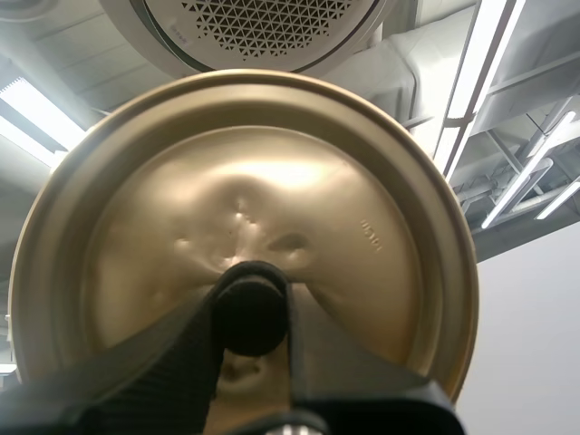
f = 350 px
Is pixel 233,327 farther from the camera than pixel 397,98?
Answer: no
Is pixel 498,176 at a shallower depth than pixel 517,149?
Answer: no
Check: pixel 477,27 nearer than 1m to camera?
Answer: no
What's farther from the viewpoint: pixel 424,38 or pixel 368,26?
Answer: pixel 424,38
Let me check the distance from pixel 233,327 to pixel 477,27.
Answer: about 2.00m
